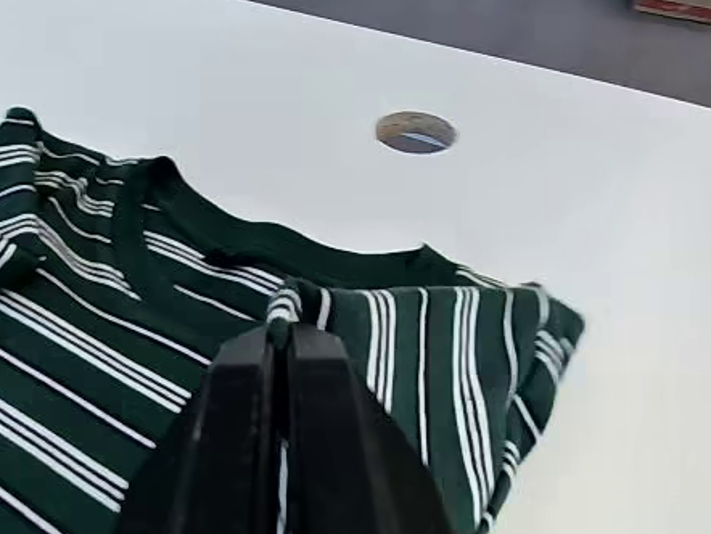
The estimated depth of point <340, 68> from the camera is 37.5 cm.
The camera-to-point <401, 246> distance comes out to 25.1 cm.
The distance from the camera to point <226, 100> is 33.7 cm.
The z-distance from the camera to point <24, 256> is 19.2 cm.
